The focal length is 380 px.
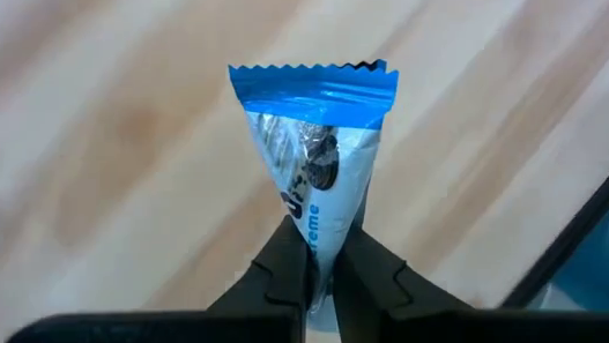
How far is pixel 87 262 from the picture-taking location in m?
0.177

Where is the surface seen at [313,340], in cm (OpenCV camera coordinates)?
(0.5, 10.1, 22.5)

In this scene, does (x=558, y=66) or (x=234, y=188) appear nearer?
(x=234, y=188)

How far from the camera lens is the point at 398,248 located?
0.230m

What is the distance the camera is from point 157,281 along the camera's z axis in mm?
189

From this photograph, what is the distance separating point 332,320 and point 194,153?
0.117 meters

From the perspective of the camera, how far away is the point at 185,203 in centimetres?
18.6

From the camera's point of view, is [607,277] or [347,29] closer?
[347,29]

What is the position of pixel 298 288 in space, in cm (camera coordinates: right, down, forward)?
(-0.1, 2.1, 6.6)

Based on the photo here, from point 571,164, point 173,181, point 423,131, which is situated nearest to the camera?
point 173,181

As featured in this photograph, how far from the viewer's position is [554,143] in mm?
251

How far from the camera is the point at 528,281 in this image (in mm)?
269

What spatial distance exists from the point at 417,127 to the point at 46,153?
19.0 centimetres

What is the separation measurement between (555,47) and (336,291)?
0.234 m

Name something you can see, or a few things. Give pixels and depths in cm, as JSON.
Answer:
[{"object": "wrapper", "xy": [313, 238], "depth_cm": 8.4}, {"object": "blue-and-white candy bar", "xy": [314, 141], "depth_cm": 7.9}]

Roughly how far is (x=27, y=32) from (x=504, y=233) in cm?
28.8

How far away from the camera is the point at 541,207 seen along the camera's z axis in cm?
25.9

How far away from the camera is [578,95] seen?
0.250 metres
